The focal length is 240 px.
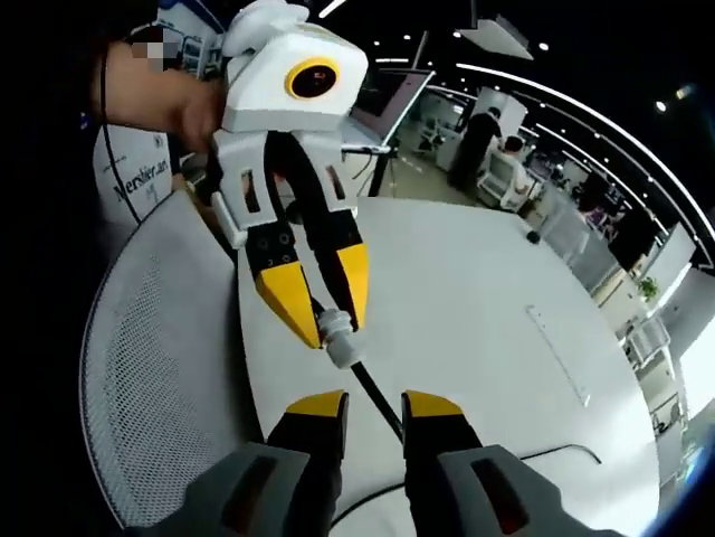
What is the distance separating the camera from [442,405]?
0.275ft

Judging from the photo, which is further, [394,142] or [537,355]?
[394,142]

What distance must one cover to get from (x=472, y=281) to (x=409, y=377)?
0.29m

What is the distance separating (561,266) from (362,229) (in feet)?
2.85

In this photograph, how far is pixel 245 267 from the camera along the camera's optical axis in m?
0.35

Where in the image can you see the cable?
(368,387)

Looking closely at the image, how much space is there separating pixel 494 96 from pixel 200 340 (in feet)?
18.88

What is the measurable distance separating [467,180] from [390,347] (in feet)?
11.42

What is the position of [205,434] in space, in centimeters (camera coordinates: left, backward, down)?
(16.5, -15.8, 15.9)

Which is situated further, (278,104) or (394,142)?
(394,142)

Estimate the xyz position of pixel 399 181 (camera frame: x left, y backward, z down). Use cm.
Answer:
(-39.5, -272.0, -117.3)

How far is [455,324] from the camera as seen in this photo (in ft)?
1.26

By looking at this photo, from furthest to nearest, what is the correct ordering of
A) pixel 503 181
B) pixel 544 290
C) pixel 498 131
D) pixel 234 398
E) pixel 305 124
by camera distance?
pixel 498 131 > pixel 503 181 > pixel 544 290 > pixel 234 398 > pixel 305 124

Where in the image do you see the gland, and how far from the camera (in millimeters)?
[334, 333], 120 millimeters

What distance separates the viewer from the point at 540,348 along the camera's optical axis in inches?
15.53

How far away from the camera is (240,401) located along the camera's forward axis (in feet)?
0.75

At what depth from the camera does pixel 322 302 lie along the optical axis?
349mm

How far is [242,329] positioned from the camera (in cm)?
28.1

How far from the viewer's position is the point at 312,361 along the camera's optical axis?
28.0 centimetres
